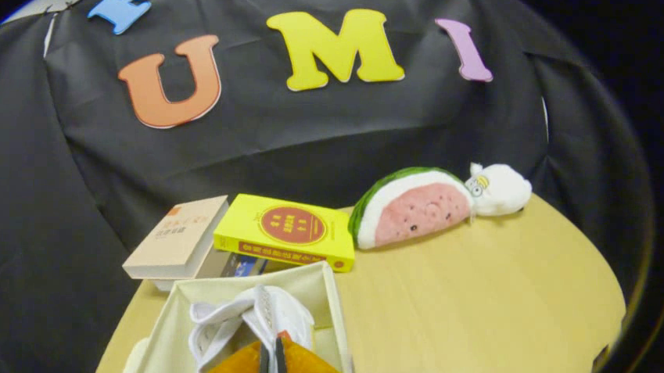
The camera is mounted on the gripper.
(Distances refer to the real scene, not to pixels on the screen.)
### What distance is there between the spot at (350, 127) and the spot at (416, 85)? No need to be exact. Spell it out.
Two hundred seventy-eight millimetres

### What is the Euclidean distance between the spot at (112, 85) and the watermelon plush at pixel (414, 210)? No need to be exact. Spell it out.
Nine hundred sixty-nine millimetres

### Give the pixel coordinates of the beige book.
(178, 239)

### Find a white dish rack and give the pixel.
Not in this picture

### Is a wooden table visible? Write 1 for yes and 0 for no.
1

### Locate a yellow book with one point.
(288, 232)

